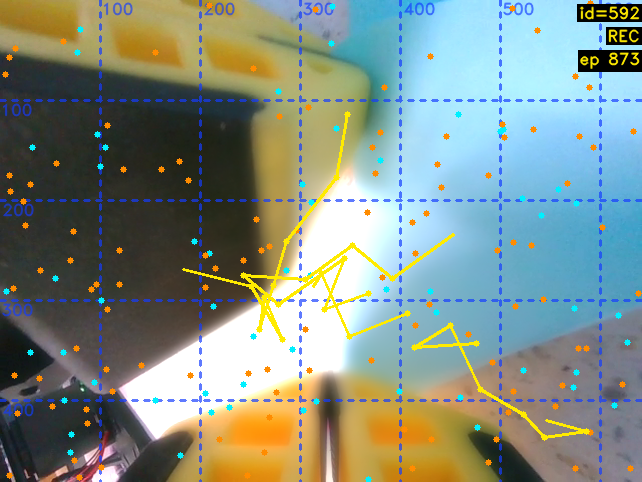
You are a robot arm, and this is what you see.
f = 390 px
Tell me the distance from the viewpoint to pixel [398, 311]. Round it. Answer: ~9 cm
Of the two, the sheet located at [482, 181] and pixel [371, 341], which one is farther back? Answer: pixel [371, 341]
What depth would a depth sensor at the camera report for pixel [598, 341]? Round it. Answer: ~6 cm
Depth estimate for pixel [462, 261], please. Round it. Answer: ~7 cm
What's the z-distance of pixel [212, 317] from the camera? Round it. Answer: ~6 cm
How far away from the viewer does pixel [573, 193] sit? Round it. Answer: ~6 cm
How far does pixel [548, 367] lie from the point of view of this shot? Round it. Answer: ~7 cm
